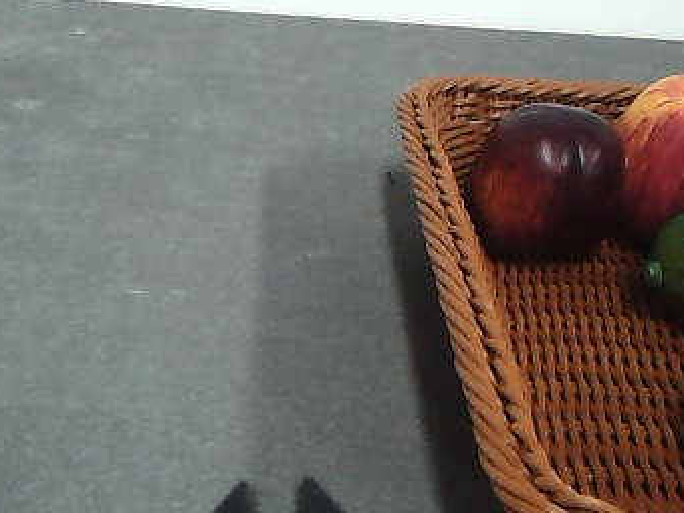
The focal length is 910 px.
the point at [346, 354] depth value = 34.6 cm
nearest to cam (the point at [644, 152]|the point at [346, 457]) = The point at [346, 457]
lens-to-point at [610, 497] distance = 28.4 cm
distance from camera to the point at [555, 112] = 38.6 cm
